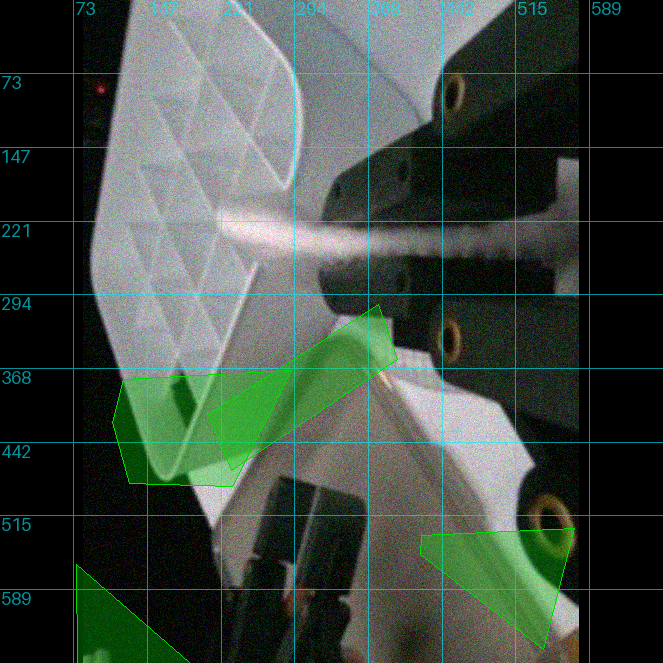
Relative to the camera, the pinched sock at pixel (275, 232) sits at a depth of 108 millimetres.
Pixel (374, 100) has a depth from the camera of 242 millimetres.
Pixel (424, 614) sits 301 millimetres from the camera.
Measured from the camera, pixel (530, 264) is 82 millimetres away.
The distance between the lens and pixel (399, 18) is 265 millimetres.
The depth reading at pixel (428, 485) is 287 millimetres.
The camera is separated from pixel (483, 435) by 258 millimetres.
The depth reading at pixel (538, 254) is 86 millimetres.
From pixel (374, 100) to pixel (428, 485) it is 195 millimetres.
